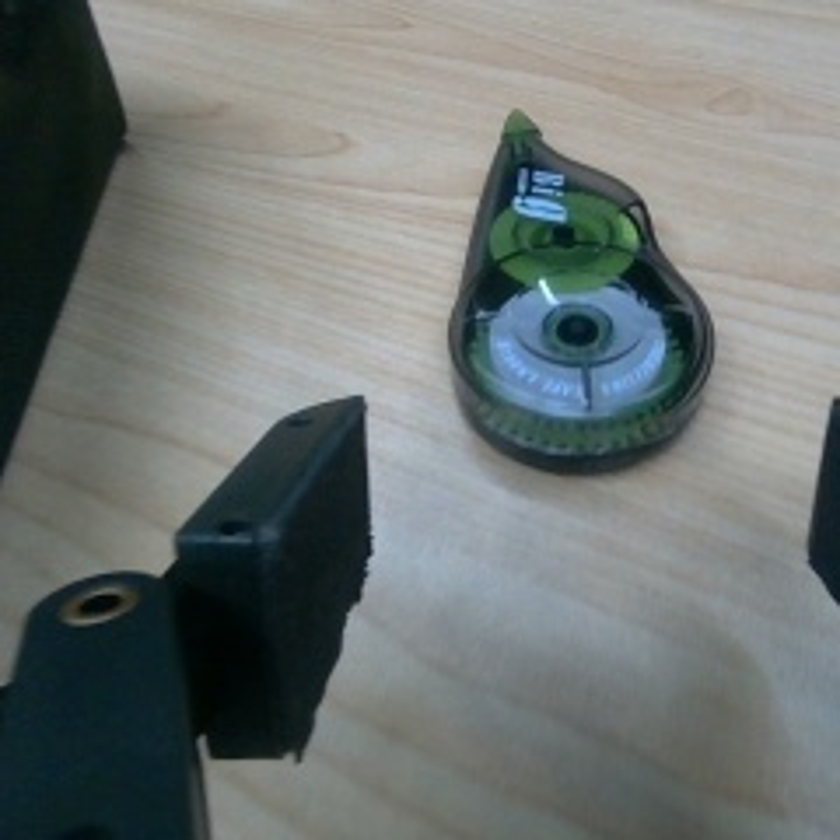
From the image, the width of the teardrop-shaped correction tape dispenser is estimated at 50mm.
